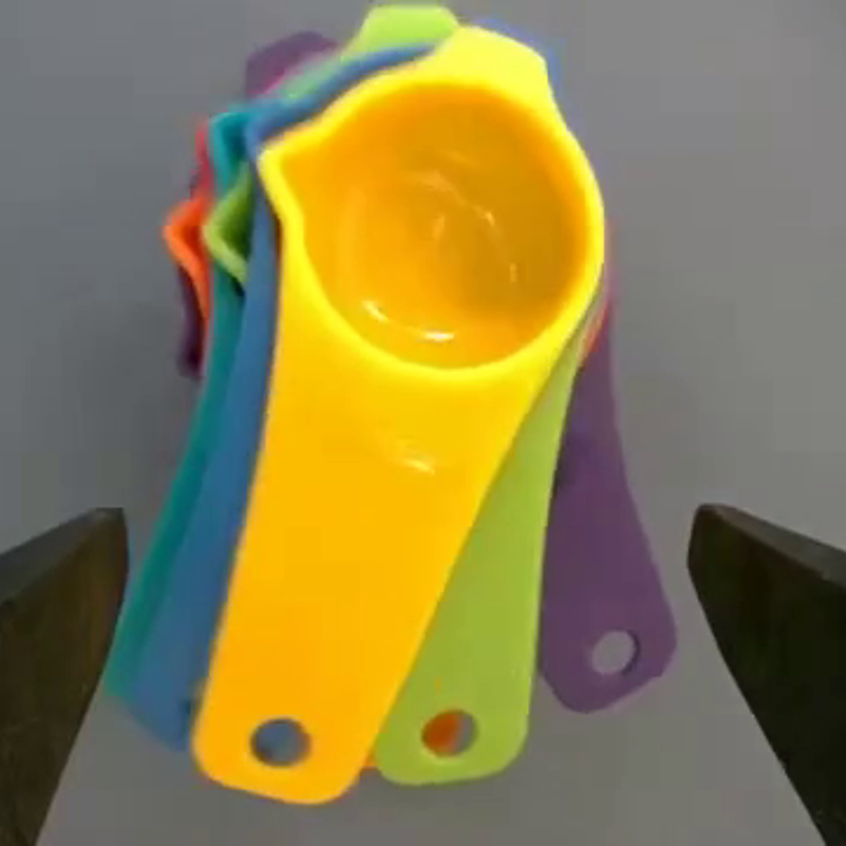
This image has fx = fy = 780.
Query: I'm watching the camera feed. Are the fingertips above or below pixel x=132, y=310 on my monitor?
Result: Below.
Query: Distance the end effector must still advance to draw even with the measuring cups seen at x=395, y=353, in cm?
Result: 2.4 cm.
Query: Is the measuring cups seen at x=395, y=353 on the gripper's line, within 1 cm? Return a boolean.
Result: False
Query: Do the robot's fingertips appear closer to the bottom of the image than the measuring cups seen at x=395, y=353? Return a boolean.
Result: True.
